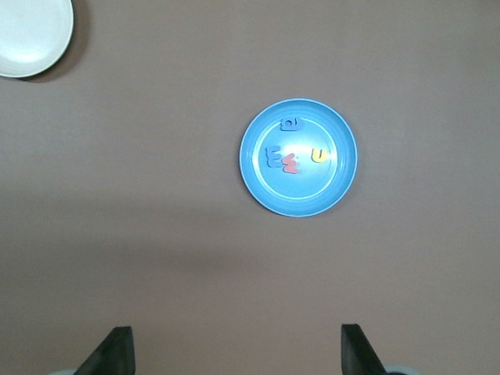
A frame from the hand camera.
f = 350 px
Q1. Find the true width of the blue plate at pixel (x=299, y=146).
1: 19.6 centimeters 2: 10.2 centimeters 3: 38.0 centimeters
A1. 1

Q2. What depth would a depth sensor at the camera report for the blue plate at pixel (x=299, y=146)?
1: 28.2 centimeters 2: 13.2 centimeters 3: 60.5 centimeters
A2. 3

